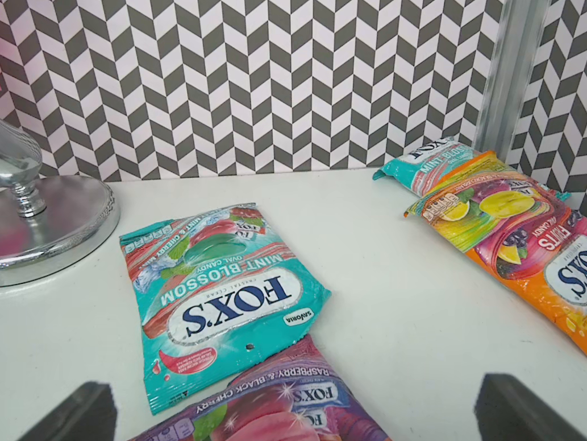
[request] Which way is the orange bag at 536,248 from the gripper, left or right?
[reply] Right!
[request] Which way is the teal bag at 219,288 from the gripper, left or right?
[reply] Left!
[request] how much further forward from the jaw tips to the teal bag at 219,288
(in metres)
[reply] About 0.160 metres, forward only.
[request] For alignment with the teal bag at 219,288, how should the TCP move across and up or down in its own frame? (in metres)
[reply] To line the gripper up with the teal bag at 219,288 in its own frame, it should move 0.041 metres to the left and 0.117 metres down.
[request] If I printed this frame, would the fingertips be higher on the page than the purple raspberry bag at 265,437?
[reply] Yes.
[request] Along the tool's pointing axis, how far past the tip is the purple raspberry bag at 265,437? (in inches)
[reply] 2.1 inches.
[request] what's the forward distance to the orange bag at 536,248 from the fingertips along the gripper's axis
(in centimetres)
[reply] I'd say 18.4 centimetres.
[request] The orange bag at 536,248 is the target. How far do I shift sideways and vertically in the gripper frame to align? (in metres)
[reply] The gripper should go 0.207 metres to the right and 0.097 metres down.
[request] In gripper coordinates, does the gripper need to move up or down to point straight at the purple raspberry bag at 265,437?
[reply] It's down.
